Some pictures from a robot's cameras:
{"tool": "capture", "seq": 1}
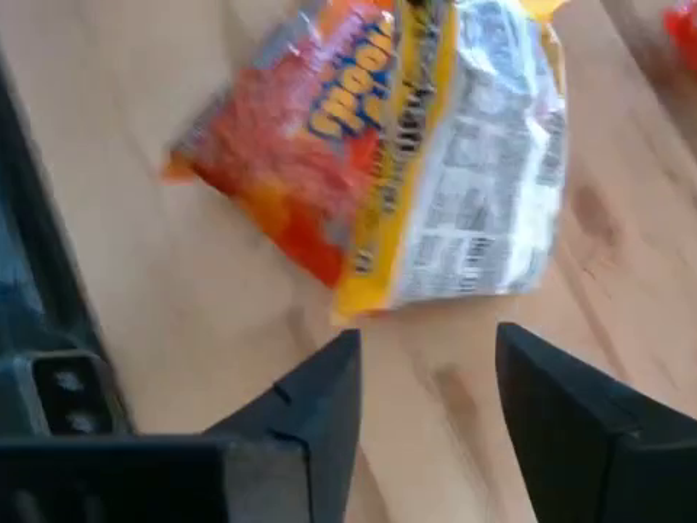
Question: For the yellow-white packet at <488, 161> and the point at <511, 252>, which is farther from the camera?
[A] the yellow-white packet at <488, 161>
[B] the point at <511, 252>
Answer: [B] the point at <511, 252>

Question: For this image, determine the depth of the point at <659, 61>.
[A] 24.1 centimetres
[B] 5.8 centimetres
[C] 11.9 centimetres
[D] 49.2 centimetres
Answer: [A] 24.1 centimetres

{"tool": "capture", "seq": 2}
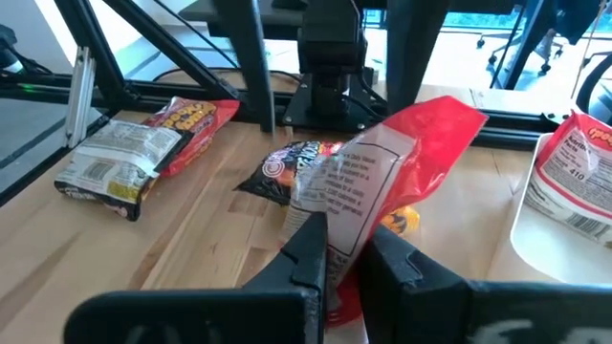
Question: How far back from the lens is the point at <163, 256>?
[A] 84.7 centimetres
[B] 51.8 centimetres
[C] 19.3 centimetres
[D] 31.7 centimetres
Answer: [D] 31.7 centimetres

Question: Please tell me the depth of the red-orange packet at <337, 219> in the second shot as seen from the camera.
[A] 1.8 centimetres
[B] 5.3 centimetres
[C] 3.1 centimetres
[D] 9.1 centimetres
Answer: [D] 9.1 centimetres

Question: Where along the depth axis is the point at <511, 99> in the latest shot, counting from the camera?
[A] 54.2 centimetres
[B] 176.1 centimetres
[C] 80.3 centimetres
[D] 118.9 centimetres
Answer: [A] 54.2 centimetres

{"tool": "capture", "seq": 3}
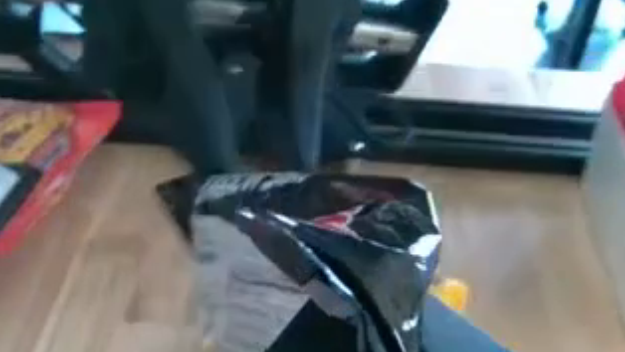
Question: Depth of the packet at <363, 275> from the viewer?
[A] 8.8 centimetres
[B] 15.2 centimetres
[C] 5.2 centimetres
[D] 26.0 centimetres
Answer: [A] 8.8 centimetres

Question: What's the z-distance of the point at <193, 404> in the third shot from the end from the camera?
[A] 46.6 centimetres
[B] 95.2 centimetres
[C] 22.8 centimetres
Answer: [C] 22.8 centimetres

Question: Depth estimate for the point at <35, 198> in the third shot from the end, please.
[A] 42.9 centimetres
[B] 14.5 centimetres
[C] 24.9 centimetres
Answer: [C] 24.9 centimetres

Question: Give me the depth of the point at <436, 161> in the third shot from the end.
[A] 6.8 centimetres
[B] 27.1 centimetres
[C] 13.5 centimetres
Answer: [C] 13.5 centimetres

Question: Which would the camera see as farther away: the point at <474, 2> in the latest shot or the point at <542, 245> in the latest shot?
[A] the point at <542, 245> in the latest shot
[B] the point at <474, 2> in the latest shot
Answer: [B] the point at <474, 2> in the latest shot

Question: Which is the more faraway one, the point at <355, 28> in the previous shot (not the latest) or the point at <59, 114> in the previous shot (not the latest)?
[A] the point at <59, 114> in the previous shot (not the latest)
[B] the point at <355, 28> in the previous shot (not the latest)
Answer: [A] the point at <59, 114> in the previous shot (not the latest)

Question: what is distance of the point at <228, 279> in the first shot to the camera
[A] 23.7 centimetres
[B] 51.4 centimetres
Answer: [A] 23.7 centimetres

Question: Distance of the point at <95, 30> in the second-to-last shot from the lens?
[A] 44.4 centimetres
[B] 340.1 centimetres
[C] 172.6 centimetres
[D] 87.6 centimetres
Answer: [A] 44.4 centimetres

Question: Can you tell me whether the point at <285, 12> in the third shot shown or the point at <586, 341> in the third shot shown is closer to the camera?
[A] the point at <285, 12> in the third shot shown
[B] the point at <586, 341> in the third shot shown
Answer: [A] the point at <285, 12> in the third shot shown

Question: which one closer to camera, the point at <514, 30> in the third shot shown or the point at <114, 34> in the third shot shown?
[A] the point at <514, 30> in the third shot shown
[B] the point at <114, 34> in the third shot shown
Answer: [B] the point at <114, 34> in the third shot shown

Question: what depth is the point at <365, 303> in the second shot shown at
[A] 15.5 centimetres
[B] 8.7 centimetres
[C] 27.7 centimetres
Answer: [B] 8.7 centimetres

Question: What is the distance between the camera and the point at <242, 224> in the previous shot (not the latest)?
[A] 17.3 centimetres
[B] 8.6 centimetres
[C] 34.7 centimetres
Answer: [C] 34.7 centimetres

